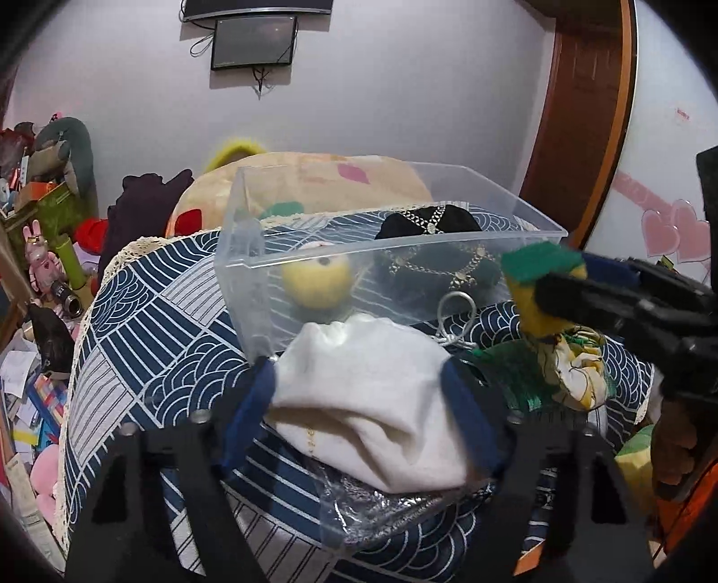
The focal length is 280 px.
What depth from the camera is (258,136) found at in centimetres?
121.2

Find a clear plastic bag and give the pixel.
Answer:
[377, 506]

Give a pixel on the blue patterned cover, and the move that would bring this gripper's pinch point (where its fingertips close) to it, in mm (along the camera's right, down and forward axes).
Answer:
[148,323], offset (-167, -8, 40)

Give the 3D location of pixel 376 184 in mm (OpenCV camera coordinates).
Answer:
(17, -112, 277)

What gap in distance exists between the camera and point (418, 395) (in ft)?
0.328

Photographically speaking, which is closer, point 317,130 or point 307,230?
point 307,230

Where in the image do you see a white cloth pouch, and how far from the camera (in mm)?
(359, 403), 95 mm

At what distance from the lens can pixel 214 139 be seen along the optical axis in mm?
1127

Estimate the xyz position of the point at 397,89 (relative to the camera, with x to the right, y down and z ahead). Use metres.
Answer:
(0.214, -1.144, 1.262)

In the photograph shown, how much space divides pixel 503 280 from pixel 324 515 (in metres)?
0.194

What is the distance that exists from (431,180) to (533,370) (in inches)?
9.24

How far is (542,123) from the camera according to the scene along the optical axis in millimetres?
1551

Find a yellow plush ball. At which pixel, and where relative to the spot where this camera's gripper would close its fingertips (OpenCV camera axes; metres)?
[316,282], offset (-0.021, -0.039, 0.002)

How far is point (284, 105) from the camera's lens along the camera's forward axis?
3.777 ft

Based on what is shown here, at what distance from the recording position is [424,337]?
12.3 centimetres

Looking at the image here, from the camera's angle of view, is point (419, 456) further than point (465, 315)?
No

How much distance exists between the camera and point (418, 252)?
141 millimetres

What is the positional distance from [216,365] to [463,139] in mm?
1988

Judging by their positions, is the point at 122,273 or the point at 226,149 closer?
the point at 122,273

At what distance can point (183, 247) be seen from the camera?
25.0 cm

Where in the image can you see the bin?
(237,250)

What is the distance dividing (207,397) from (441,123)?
6.133ft
